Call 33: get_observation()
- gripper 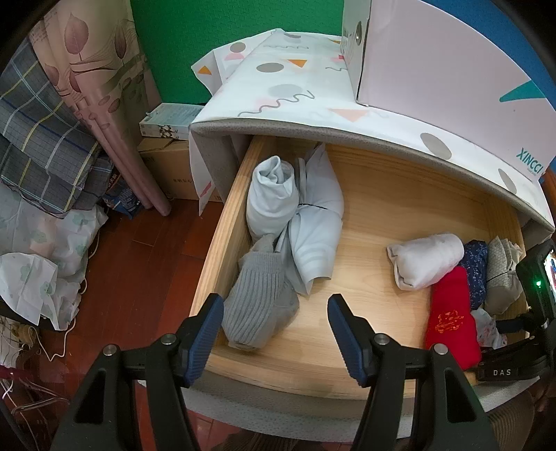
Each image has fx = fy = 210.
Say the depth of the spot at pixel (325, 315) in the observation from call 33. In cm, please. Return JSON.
{"value_cm": 21.4}

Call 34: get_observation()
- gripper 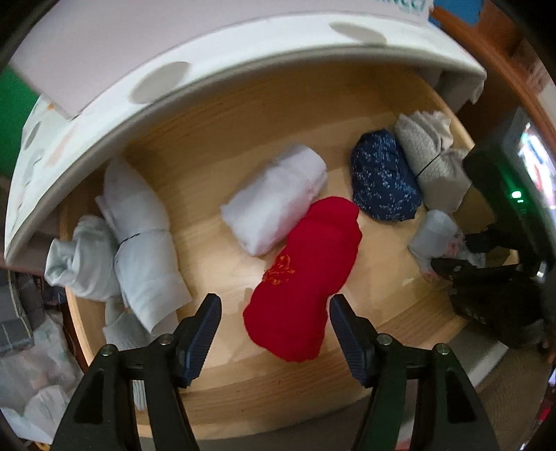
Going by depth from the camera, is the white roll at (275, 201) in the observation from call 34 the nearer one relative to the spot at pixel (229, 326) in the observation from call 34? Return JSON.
{"value": true}

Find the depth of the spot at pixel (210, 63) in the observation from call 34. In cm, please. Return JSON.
{"value_cm": 6.1}

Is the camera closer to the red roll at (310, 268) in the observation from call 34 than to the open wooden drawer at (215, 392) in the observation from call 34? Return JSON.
{"value": true}

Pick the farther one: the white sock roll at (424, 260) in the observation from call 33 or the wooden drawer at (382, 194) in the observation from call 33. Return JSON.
{"value": "wooden drawer"}

